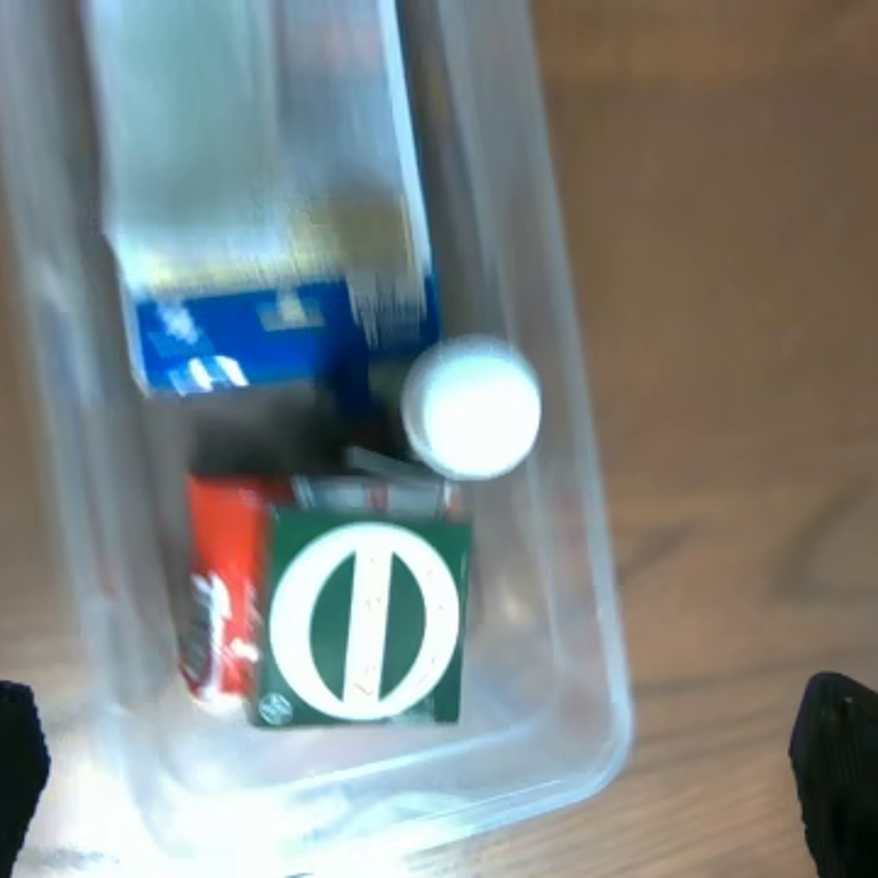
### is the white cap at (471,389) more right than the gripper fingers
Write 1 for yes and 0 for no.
1

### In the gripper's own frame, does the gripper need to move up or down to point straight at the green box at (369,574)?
down

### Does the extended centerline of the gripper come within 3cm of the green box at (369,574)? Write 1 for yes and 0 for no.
0

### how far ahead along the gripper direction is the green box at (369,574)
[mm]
117mm

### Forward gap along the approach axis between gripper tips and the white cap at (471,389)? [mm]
100mm

